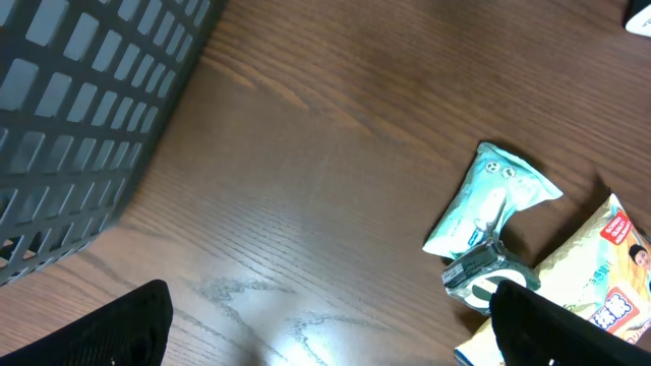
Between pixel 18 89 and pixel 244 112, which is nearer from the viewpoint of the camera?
pixel 18 89

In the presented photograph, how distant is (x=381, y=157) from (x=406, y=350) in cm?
20.4

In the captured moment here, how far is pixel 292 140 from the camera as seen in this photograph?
1.116 ft

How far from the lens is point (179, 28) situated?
268mm

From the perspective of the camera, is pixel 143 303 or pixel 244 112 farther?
pixel 244 112

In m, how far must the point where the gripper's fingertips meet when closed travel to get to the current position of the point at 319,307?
0.268

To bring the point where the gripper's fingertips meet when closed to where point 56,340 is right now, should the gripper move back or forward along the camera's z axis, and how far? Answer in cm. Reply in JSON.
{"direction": "back", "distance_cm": 3.1}

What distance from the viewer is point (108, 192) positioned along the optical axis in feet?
0.948

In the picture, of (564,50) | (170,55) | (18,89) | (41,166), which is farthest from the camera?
(564,50)

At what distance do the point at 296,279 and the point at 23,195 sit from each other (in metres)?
0.231

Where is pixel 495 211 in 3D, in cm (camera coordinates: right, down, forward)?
(16.0, 2.7, 31.2)

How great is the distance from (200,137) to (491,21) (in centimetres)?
32.1

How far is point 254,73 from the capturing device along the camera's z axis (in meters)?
0.339

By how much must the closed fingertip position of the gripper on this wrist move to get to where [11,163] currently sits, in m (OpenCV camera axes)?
(-0.162, -0.044, 0.073)

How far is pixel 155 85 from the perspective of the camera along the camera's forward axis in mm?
275

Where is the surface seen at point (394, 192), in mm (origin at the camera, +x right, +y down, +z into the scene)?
(68, 9, 340)

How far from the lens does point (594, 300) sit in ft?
0.952

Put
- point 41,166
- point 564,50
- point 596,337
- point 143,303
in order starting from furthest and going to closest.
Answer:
point 564,50 > point 41,166 > point 143,303 > point 596,337

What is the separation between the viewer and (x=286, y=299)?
34.5 cm

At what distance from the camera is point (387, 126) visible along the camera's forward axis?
0.339 m

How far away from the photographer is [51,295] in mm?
348

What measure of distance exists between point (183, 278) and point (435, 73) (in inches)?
13.28

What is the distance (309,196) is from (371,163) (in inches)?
2.85

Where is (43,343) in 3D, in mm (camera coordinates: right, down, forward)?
(-55, 31, 63)

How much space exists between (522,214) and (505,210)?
41 mm

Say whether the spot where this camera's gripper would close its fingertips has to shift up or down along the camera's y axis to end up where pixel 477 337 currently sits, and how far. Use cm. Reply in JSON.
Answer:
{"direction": "down", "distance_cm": 10.9}

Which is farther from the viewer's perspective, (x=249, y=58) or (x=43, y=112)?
(x=249, y=58)
